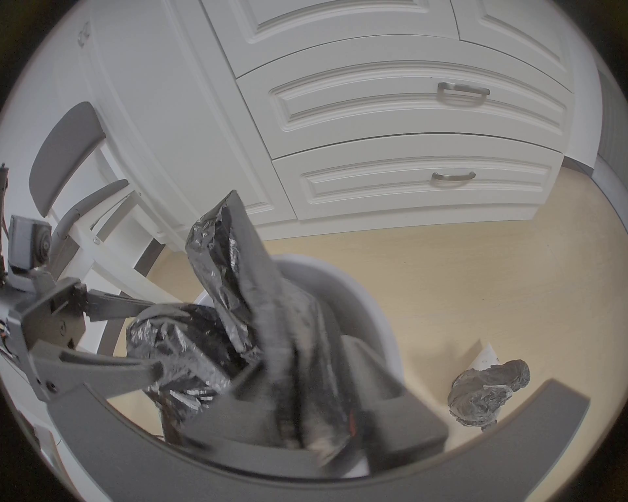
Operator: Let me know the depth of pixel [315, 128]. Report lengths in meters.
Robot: 0.280 meters, roughly.
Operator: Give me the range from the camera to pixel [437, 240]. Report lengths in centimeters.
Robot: The depth is 39.5 centimeters.
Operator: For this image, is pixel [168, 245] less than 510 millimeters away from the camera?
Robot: no
